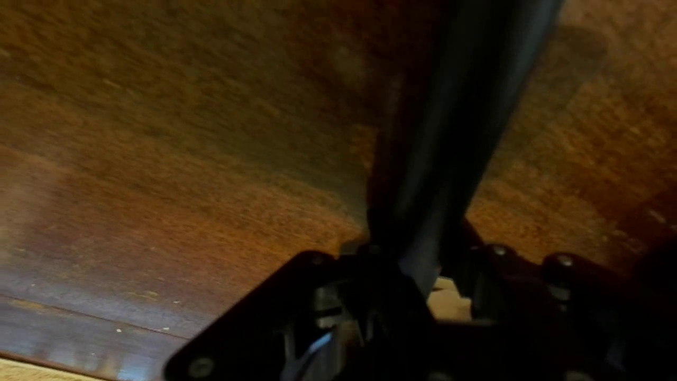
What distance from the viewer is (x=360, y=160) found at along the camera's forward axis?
15.2cm

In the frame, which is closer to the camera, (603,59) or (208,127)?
(603,59)

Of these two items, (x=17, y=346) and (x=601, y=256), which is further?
(x=17, y=346)

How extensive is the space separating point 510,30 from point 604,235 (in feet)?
0.423

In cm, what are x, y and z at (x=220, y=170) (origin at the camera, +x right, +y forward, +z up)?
(-5.0, 16.0, 0.9)

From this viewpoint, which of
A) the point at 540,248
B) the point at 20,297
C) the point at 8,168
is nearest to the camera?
the point at 8,168

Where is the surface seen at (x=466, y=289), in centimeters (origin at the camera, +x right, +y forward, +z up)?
(4.5, 13.9, -3.5)

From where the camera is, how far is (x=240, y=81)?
12.7 centimetres

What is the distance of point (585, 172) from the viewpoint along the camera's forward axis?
152mm

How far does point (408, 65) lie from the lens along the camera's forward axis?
0.121 m

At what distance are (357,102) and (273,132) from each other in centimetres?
3.3

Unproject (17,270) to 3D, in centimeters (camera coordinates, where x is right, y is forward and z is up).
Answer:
(-19.3, 23.1, -4.7)

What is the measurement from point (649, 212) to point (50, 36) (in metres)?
0.234

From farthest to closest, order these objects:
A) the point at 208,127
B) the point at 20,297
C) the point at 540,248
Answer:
the point at 20,297 > the point at 540,248 > the point at 208,127

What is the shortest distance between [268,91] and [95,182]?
9.6cm

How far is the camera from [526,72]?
0.110 m

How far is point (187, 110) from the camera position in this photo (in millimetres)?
138

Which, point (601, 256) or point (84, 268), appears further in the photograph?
point (84, 268)

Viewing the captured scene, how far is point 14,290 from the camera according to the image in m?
0.252

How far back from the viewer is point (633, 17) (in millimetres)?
107

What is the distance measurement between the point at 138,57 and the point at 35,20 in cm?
2.9

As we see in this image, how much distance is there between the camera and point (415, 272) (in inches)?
6.20

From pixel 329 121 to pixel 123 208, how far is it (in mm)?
111
